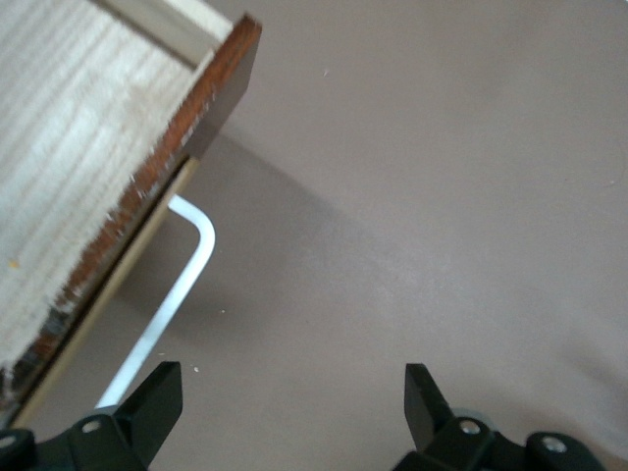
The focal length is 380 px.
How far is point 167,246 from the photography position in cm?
32.6

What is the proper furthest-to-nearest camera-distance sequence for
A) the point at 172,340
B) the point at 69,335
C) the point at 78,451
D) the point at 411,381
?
the point at 172,340 > the point at 69,335 > the point at 411,381 > the point at 78,451

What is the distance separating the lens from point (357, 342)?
0.36 metres

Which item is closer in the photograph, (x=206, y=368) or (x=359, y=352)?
(x=206, y=368)

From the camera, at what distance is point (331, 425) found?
0.35 m

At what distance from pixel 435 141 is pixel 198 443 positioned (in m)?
0.36

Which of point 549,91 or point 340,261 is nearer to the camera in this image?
point 340,261

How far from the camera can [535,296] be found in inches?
15.71

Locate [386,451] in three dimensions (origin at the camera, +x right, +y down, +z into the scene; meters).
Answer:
(0.067, 0.205, 0.365)

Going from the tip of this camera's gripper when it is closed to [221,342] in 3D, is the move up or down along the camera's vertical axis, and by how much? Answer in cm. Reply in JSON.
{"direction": "down", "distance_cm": 2.9}

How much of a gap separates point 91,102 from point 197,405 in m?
0.25

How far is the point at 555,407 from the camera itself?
404mm

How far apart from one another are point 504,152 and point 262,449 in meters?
0.38

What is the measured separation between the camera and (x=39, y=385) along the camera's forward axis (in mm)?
161

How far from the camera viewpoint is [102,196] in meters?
0.20

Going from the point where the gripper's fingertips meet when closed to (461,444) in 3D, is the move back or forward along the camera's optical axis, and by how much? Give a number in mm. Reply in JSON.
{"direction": "back", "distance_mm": 67}

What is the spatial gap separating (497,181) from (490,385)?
8.27 inches

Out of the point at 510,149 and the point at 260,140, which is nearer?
the point at 260,140

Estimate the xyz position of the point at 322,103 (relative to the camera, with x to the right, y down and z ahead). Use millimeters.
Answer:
(5, -127, 354)

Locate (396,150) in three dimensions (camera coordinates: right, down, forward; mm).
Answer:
(77, -86, 368)

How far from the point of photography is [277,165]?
34.5 centimetres

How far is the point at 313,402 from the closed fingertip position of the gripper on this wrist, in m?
0.21

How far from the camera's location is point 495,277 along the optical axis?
38.9 centimetres

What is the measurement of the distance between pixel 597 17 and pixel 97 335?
0.60 m

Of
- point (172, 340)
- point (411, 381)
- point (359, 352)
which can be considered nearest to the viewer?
point (411, 381)

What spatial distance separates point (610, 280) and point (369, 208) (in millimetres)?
292

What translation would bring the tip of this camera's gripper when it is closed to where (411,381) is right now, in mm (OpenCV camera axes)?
(45, -10, -26)
